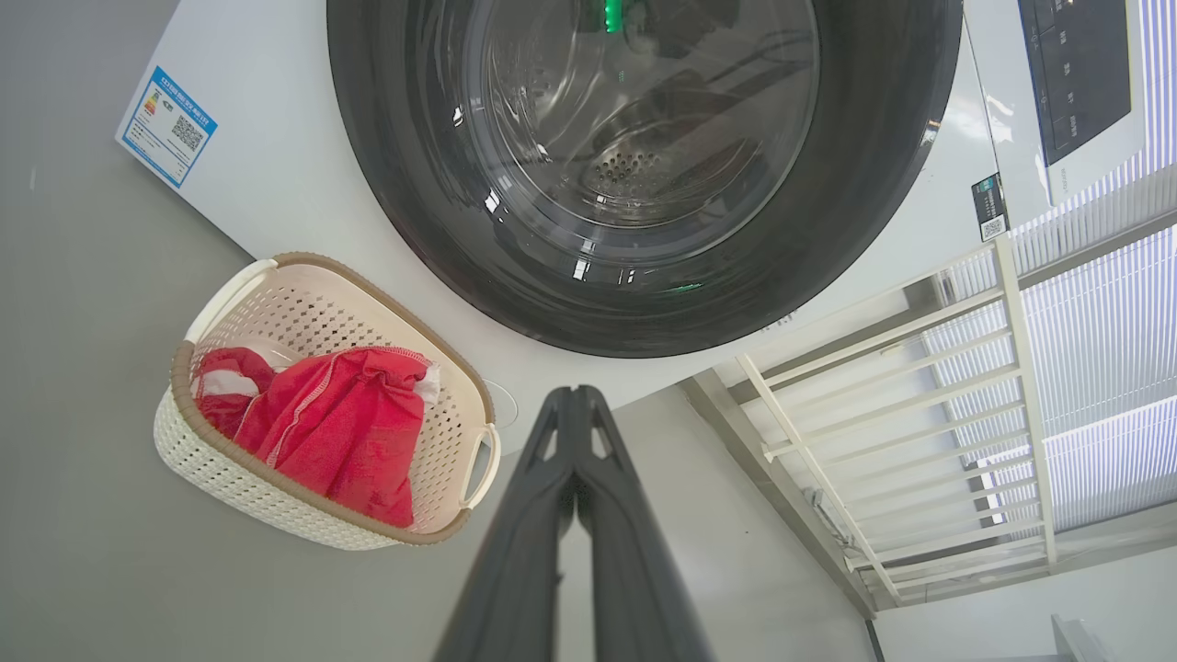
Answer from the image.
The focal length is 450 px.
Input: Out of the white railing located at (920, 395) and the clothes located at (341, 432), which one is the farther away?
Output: white railing
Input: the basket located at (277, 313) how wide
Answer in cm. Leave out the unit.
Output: 28.5
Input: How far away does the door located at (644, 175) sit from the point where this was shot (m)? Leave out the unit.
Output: 0.449
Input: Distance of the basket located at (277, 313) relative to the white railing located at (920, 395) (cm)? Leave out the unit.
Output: 188.0
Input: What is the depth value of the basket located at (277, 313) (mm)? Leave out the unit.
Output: 464
